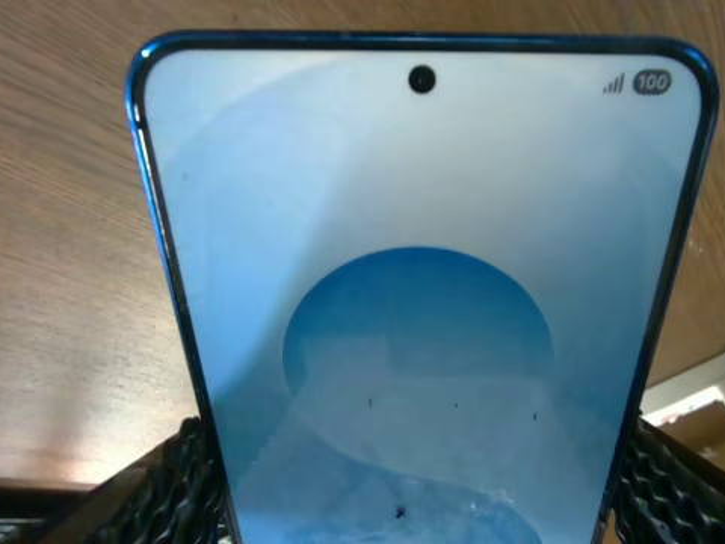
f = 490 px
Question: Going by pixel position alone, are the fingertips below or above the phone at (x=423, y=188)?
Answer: below

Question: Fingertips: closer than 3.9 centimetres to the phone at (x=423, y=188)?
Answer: nope

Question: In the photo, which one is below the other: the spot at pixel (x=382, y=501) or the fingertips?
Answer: the spot at pixel (x=382, y=501)

